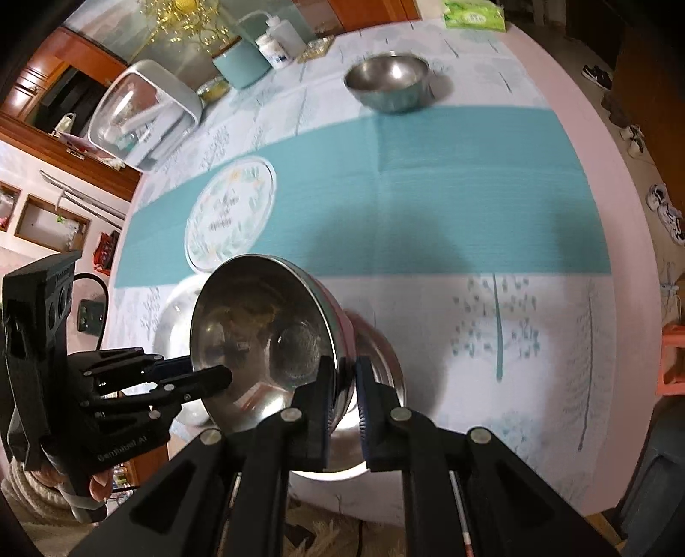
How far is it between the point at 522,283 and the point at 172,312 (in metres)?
0.43

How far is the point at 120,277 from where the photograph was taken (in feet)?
1.68

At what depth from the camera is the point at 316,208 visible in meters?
0.29

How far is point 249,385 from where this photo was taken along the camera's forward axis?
174 millimetres

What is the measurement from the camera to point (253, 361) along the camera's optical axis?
7.12 inches

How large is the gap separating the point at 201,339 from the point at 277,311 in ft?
0.20

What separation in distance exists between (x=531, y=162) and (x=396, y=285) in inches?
8.19

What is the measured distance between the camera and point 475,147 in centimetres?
23.0

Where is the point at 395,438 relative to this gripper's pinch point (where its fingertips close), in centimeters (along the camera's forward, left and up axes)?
(-5.7, -1.5, -0.8)

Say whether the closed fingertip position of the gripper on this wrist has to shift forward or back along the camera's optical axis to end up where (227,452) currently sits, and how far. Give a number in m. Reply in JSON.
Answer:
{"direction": "back", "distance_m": 0.063}

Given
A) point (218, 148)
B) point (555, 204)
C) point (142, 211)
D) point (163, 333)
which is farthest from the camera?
point (142, 211)

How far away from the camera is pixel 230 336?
0.18 metres

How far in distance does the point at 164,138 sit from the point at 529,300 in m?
0.81

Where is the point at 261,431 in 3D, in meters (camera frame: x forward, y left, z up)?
(0.070, 0.025, -0.042)

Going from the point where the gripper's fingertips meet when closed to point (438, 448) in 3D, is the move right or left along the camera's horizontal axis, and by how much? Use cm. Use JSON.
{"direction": "right", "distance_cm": 2.5}

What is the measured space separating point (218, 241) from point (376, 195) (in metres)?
0.24

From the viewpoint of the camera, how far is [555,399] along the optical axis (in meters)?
0.16

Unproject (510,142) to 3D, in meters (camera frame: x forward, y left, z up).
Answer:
(0.214, -0.188, 0.173)

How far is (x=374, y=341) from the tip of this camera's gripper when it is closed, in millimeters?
56

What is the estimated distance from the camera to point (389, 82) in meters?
0.26

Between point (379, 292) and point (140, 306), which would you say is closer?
point (379, 292)

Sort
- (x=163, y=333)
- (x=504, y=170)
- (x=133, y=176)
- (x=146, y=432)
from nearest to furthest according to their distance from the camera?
(x=146, y=432) → (x=504, y=170) → (x=163, y=333) → (x=133, y=176)

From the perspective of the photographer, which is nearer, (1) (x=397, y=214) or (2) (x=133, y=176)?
(1) (x=397, y=214)

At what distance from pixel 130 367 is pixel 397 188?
296 mm

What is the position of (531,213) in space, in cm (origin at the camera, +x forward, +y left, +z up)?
(19.6, -18.1, 7.9)

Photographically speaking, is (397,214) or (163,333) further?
(163,333)

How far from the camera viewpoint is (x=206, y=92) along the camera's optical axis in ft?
1.57
